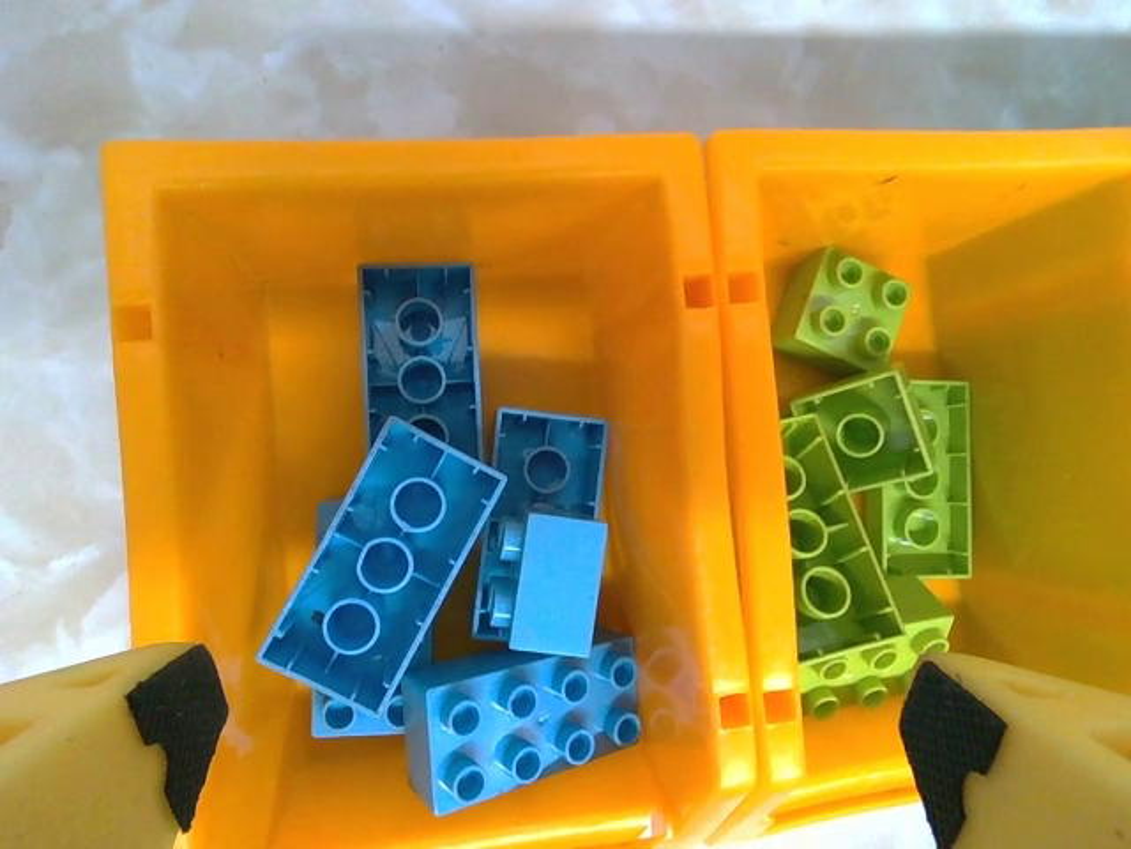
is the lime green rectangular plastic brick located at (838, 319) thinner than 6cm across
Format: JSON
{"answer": true}
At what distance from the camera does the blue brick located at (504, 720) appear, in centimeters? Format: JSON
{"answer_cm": 17.7}
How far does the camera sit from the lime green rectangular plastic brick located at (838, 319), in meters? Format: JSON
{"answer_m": 0.211}
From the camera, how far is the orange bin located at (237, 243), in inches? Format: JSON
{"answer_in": 6.4}
